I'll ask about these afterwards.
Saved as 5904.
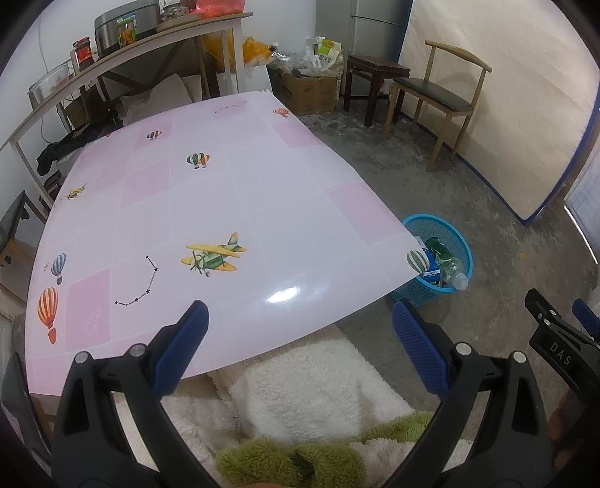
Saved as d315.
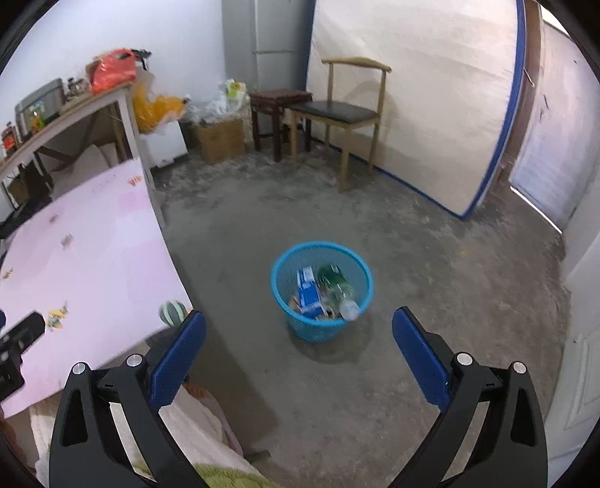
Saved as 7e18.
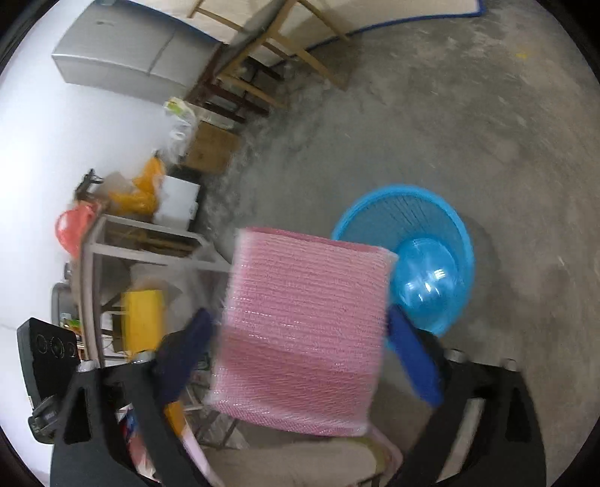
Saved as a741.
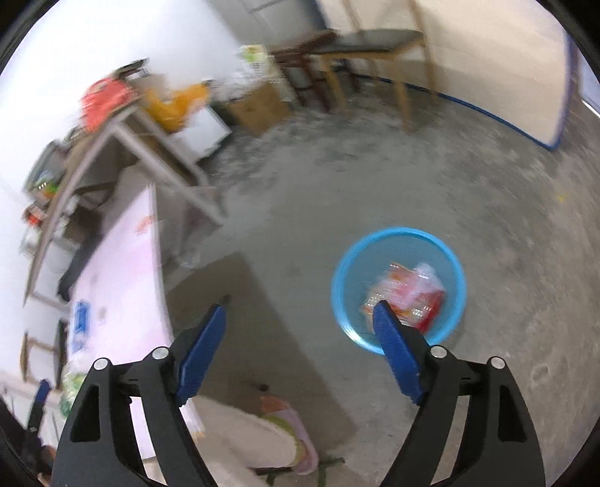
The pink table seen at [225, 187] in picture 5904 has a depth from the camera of 28.6cm.
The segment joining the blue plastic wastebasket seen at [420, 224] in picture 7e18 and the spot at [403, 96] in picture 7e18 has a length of 45.6cm.
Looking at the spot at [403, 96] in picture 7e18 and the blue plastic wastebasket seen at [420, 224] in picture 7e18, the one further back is the spot at [403, 96] in picture 7e18.
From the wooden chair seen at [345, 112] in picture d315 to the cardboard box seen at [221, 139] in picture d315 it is 84.5cm.
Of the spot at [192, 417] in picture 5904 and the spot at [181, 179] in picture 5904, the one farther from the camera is the spot at [181, 179] in picture 5904.
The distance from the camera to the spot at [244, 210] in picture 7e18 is 110.3cm.
